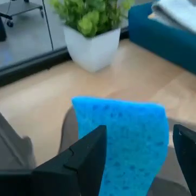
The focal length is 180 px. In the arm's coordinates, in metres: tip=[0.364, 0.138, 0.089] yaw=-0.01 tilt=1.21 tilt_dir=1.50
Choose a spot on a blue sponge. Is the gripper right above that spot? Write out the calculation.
Blue sponge: at (129, 133)
Where the gripper would land: (133, 148)
Gap right in the image ≈ -0.003 m
Gap up in the image ≈ 0.007 m
Image right, in the arm's axes = (cos(yaw), sin(yaw)) = (cos(-0.01), sin(-0.01)) = (1.000, -0.010)
Image up, in the arm's axes = (-sin(yaw), cos(yaw)) = (0.010, 1.000)
Move = gap right · image right + gap up · image up = -0.003 · (1.000, -0.010) + 0.007 · (0.010, 1.000) = (-0.003, 0.007) m
New position = tip + move = (0.364, 0.138) + (-0.003, 0.007) = (0.361, 0.145) m
Length of the move = √((-0.003)² + 0.007²) = 0.008 m
Lined up (within 0.02 m)? 0.008 < 0.02, so yes
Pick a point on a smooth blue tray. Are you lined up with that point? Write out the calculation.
Smooth blue tray: at (187, 52)
Where the gripper would land: (133, 148)
Gap right in the image ≈ 0.114 m
Gap up in the image ≈ 0.229 m
Image right, in the arm's axes = (cos(yaw), sin(yaw)) = (cos(-0.01), sin(-0.01)) = (1.000, -0.010)
Image up, in the arm's axes = (-sin(yaw), cos(yaw)) = (0.010, 1.000)
Move = gap right · image right + gap up · image up = 0.114 · (1.000, -0.010) + 0.229 · (0.010, 1.000) = (0.116, 0.228) m
New position = tip + move = (0.364, 0.138) + (0.116, 0.228) = (0.480, 0.366) m
Length of the move = √(0.116² + 0.228²) = 0.256 m
Lined up (within 0.02 m)? 0.256 ≥ 0.02, so no
